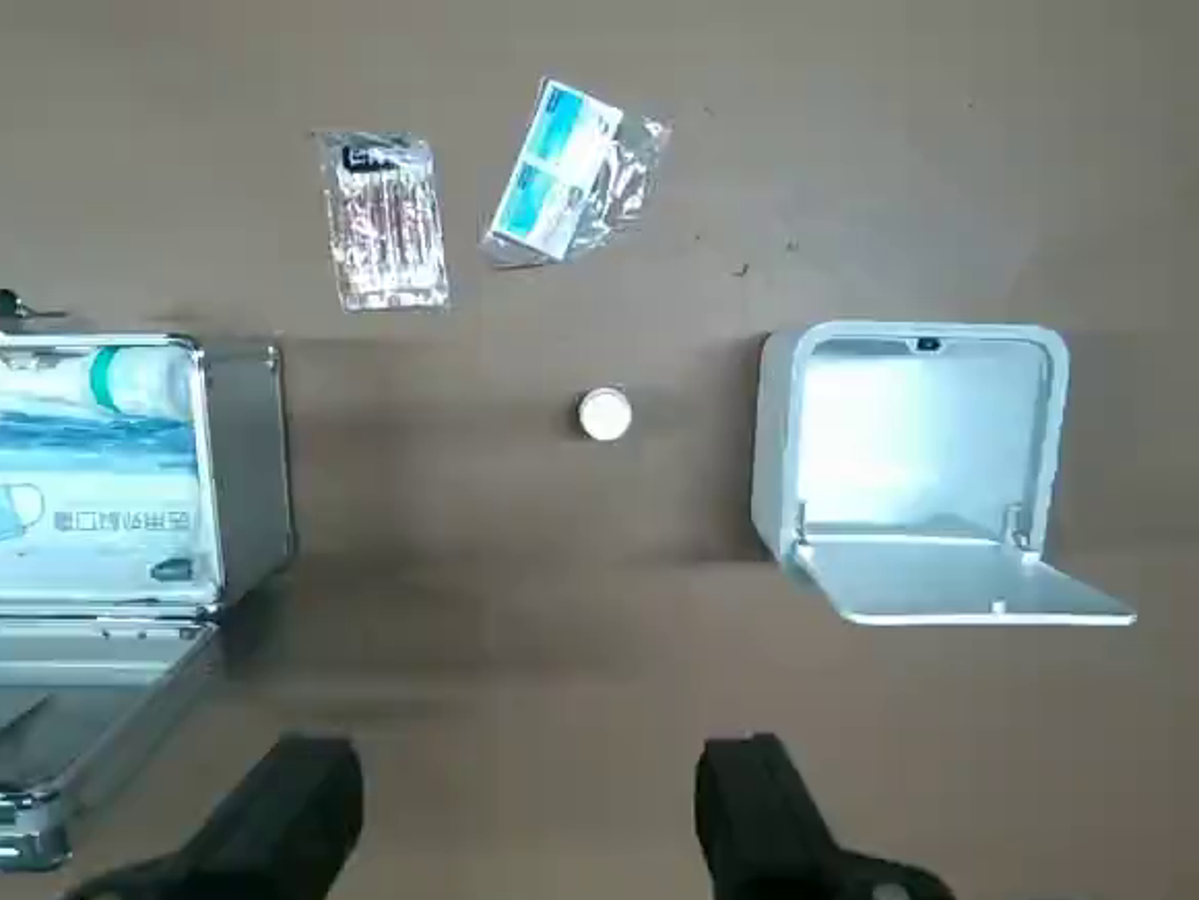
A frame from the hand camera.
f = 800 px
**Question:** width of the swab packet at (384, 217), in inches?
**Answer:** 3 inches

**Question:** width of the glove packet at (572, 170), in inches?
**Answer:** 3 inches

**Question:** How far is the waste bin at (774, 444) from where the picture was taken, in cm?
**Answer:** 48 centimeters

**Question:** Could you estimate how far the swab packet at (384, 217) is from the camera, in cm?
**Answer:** 53 centimeters

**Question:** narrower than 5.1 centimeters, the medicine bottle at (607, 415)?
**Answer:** yes

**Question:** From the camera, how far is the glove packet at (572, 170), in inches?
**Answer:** 20 inches

